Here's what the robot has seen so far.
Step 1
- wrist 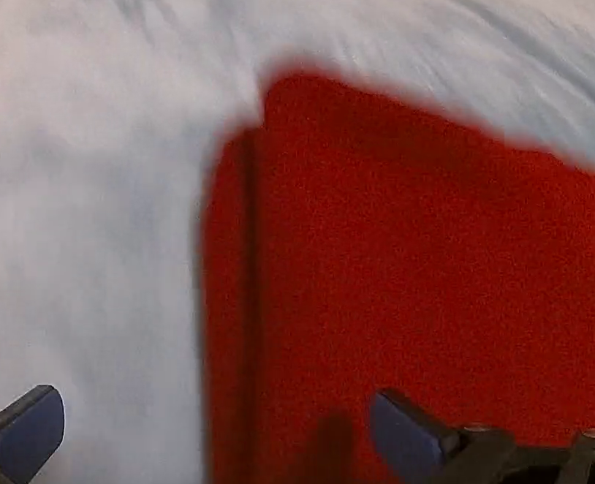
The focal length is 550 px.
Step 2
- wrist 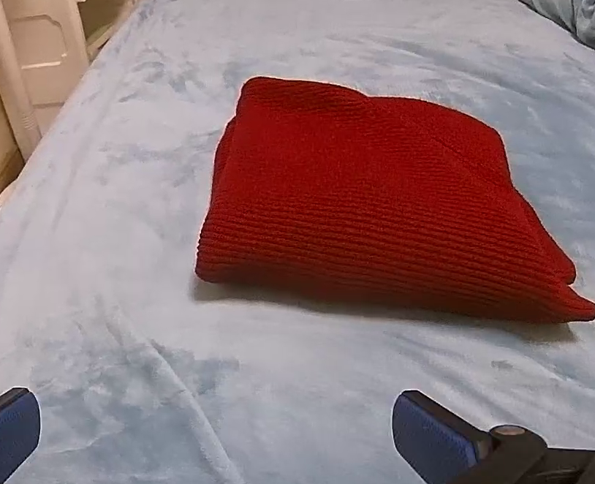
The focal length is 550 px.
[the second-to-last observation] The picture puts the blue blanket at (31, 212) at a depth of 26.5 centimeters.
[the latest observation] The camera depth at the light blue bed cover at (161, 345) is 40.7 centimeters.
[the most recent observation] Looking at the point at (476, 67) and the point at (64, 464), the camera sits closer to the point at (64, 464).
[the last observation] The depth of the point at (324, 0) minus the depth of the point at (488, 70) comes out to 21.6 centimeters.
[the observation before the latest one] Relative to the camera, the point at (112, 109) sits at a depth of 32.2 centimeters.
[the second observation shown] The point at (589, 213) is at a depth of 56.0 centimeters.
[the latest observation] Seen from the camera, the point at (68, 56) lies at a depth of 111.8 centimeters.
